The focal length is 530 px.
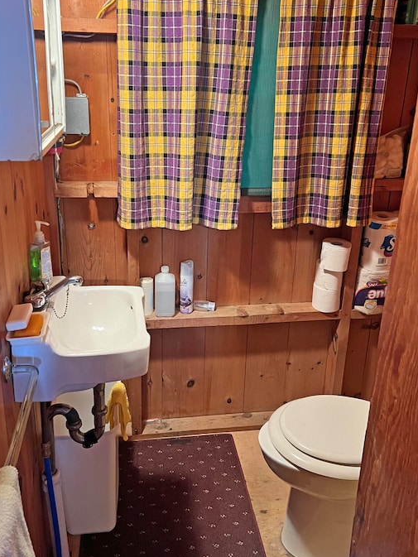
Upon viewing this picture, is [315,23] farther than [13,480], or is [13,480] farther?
[315,23]

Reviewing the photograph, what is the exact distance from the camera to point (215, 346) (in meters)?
2.38

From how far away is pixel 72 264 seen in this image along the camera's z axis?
2134 millimetres

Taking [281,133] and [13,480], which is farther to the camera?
[281,133]

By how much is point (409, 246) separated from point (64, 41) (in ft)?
5.02

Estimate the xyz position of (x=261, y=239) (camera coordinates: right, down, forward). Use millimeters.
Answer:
(225, -167, 2245)

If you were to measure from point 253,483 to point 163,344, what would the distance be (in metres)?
0.68

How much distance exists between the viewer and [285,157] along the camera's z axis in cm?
198

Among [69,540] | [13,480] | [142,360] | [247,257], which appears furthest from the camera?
[247,257]

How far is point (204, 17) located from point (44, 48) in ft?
2.16

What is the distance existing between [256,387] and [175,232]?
2.80 feet

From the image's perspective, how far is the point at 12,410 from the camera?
129 centimetres

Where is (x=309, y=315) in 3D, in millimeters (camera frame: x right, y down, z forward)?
(436, 161, 2321)

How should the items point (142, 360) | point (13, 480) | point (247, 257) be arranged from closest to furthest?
point (13, 480)
point (142, 360)
point (247, 257)

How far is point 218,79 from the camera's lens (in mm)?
1852

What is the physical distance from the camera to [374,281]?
2.27 metres

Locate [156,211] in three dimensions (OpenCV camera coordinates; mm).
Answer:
(-204, -258, 2007)

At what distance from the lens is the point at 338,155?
6.57 ft

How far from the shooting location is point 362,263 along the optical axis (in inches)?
89.7

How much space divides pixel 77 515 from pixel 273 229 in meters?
1.31

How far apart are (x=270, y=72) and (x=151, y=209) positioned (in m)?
0.68

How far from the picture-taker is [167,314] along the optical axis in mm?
2198

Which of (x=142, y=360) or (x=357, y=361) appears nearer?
(x=142, y=360)
